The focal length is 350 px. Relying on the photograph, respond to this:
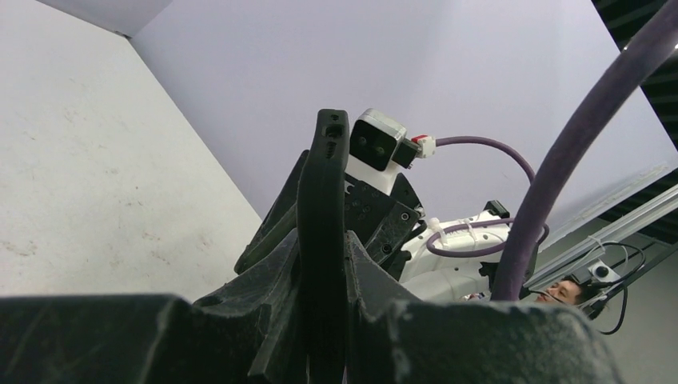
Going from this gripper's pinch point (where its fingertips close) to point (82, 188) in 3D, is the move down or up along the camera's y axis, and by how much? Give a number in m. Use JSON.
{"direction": "up", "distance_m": 0.026}

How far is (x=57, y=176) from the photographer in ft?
1.267

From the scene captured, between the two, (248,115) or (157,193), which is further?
(248,115)

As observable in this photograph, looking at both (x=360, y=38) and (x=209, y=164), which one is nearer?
(x=209, y=164)

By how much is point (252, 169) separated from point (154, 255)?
0.432 m

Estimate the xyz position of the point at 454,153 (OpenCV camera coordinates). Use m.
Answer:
(0.288, -0.106, 0.849)

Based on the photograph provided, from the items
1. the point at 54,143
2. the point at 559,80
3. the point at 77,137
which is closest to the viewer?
the point at 54,143

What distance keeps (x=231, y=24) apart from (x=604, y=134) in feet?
3.088

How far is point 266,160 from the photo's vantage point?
2.776 ft

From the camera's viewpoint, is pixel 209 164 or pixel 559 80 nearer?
pixel 209 164

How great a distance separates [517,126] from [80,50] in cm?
90.1

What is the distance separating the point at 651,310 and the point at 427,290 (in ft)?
7.865

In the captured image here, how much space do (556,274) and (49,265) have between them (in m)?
0.929

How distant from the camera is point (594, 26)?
0.783 m

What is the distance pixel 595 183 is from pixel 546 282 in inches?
11.43

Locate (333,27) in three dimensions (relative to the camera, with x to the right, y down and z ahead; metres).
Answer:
(-0.010, -0.391, 0.799)

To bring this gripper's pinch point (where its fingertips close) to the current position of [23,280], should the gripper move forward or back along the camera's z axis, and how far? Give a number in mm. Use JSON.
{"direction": "forward", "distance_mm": 143}

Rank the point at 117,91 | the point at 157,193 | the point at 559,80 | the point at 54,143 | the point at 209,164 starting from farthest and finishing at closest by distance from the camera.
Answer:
the point at 559,80
the point at 209,164
the point at 117,91
the point at 157,193
the point at 54,143

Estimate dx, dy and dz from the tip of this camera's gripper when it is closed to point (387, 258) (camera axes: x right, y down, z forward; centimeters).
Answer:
(4.4, 3.2, 12.0)

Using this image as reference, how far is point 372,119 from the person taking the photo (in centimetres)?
29.1

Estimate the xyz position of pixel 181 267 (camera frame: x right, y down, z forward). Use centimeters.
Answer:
(-21.4, 9.8, 47.3)

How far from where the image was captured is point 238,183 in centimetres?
85.6

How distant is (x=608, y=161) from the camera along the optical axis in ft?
2.805

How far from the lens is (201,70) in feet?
2.718

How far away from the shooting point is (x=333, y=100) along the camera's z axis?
821 mm

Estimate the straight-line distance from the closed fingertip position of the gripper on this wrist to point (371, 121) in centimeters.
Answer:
16.4

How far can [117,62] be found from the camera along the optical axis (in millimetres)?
670
